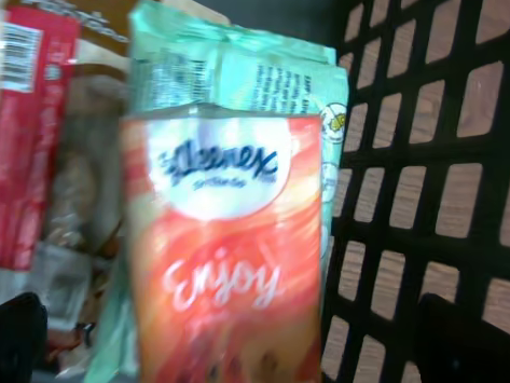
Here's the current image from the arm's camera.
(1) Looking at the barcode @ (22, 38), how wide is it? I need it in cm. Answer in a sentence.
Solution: The barcode @ (22, 38) has a width of 1.6 cm.
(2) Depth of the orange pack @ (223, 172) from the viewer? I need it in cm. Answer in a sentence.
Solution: The orange pack @ (223, 172) appears at a camera distance of 8.5 cm.
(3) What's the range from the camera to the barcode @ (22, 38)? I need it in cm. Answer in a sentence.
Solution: The camera depth at the barcode @ (22, 38) is 17.1 cm.
